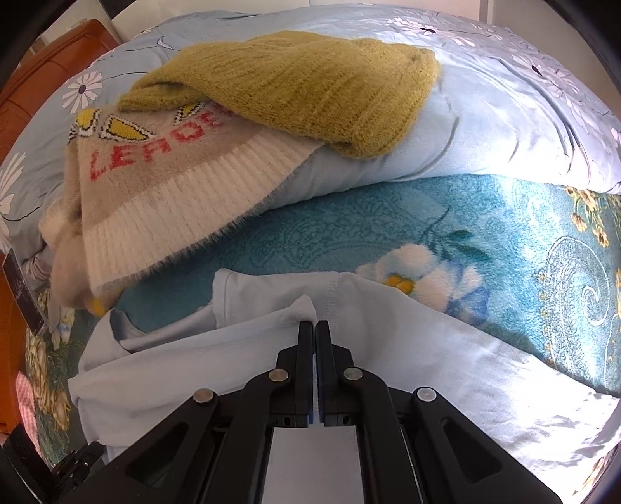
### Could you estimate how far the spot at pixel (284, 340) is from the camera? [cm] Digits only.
13.9

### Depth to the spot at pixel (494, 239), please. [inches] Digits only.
5.8

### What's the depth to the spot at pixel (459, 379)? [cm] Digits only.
11.7

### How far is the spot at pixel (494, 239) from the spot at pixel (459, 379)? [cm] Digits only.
11.0

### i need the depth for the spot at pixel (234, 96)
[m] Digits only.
0.137

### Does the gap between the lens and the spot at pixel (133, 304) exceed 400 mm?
no

